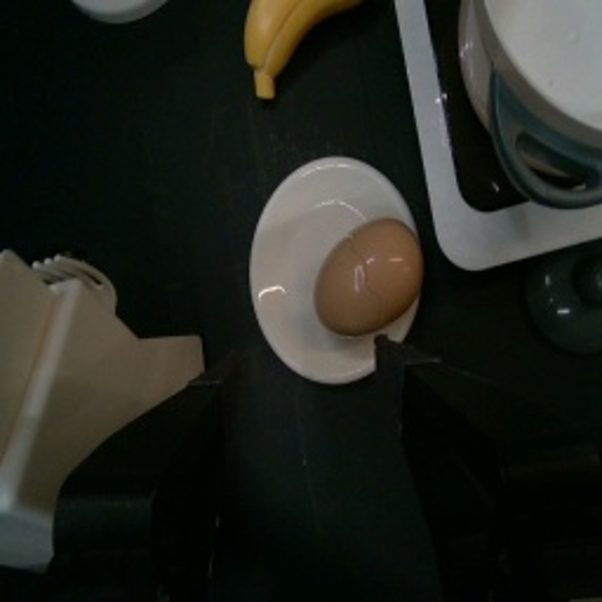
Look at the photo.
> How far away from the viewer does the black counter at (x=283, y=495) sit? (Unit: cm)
21.1 centimeters
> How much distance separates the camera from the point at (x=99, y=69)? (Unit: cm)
23.6 centimeters
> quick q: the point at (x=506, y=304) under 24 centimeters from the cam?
Yes
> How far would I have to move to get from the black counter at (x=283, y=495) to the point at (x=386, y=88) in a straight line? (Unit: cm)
18.1 centimeters
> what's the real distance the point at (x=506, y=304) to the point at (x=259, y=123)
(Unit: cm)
15.5 centimeters
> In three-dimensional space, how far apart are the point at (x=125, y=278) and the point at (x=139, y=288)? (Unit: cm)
1.1 centimeters
